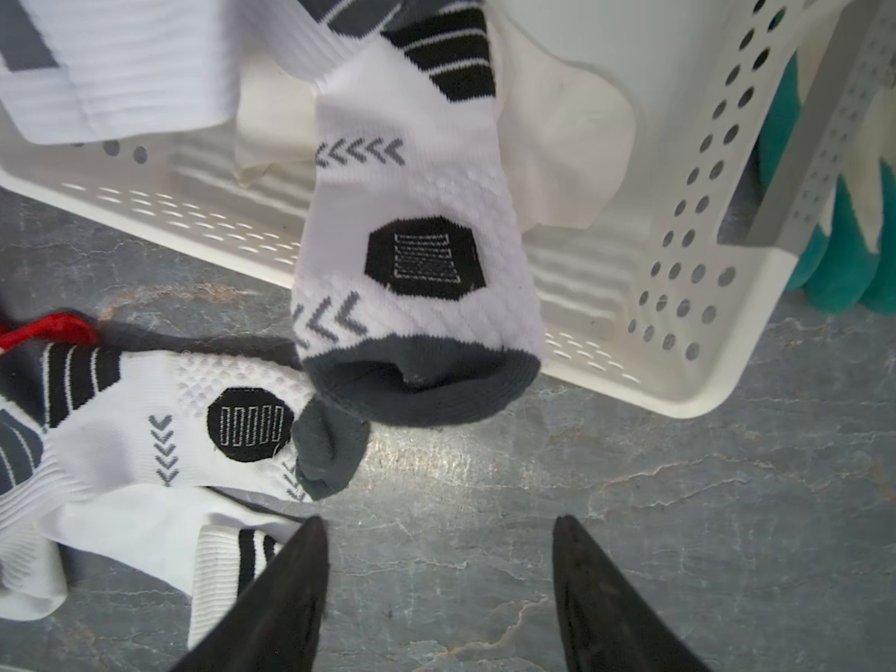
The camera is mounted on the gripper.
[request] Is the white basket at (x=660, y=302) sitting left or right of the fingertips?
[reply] Easy: right.
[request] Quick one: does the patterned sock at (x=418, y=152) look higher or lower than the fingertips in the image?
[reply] The patterned sock at (x=418, y=152) is higher in the image.
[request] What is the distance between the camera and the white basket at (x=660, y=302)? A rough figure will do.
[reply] Roughly 18 cm.
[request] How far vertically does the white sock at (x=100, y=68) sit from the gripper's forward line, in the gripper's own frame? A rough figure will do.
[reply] About 10 cm up.
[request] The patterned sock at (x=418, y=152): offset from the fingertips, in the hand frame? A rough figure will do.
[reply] 1 cm to the left, 8 cm up and 11 cm forward, relative to the hand.
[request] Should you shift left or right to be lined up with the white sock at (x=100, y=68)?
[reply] Easy: left.
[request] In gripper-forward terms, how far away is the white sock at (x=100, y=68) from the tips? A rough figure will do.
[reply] Close to 9 cm.
